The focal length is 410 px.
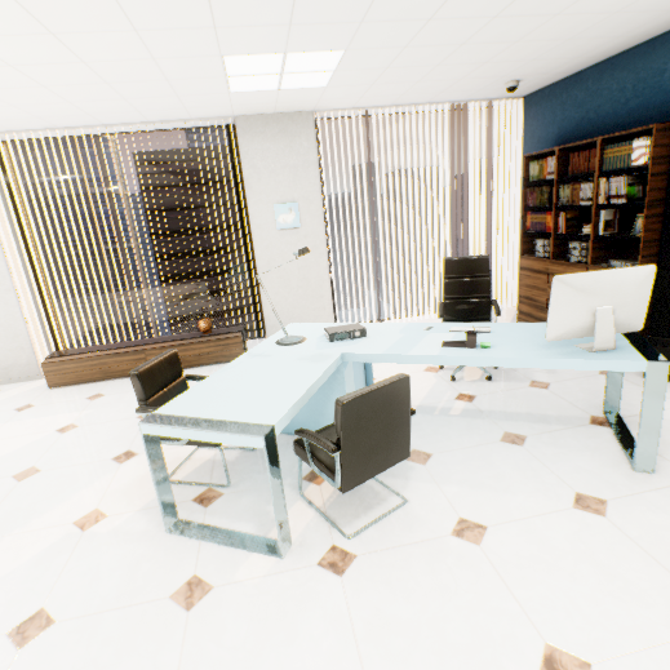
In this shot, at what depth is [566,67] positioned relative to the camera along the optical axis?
4496 mm

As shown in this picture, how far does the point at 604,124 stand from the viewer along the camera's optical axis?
14.6ft

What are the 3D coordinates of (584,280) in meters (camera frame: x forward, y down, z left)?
(2.54, -0.33, -1.52)

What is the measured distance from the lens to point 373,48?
337 cm

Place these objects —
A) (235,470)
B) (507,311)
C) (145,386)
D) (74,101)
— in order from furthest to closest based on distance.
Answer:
(507,311)
(74,101)
(235,470)
(145,386)

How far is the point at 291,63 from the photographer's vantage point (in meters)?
3.52

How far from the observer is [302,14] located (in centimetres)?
267

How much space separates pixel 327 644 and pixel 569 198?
15.7 ft

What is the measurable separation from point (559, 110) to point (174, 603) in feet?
20.3

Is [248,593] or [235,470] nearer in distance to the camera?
[248,593]

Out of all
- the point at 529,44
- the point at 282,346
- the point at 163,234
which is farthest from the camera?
the point at 163,234

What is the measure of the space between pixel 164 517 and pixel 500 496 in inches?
80.4

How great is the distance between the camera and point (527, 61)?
4.13 m

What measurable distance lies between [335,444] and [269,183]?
13.8ft

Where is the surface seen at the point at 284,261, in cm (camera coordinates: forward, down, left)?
(567, -101, 70)

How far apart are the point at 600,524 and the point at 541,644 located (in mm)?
860

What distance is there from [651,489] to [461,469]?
1078mm

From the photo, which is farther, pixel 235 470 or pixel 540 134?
pixel 540 134

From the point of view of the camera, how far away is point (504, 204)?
6.49m

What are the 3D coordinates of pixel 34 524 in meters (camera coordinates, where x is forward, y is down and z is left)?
(2.69, 1.24, 1.97)

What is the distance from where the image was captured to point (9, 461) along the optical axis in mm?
3491

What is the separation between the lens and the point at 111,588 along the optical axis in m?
2.15

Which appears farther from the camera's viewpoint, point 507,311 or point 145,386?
point 507,311
